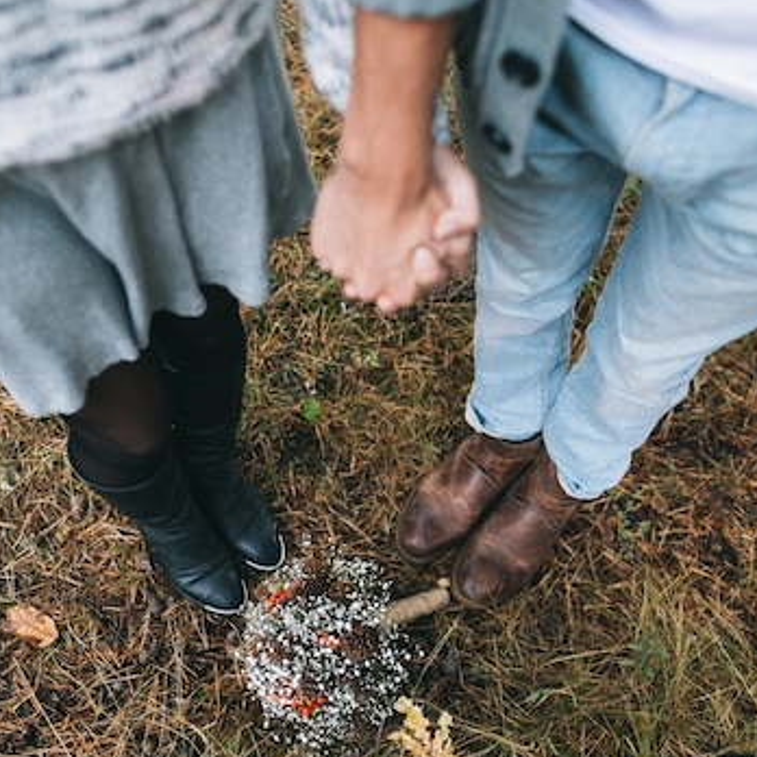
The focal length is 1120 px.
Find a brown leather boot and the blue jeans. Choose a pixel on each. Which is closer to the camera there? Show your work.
Brown leather boot: at (514, 538), depth ≈ 159.6 cm
Blue jeans: at (664, 266), depth ≈ 107.0 cm
Compare the depths: 107.0 < 159.6
Answer: blue jeans
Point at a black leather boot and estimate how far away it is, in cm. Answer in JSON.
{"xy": [218, 464], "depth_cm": 153.0}
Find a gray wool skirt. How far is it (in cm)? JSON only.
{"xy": [81, 238], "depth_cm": 96.5}
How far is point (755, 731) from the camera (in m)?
1.57
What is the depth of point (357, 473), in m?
1.77
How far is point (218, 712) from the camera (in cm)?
159.1
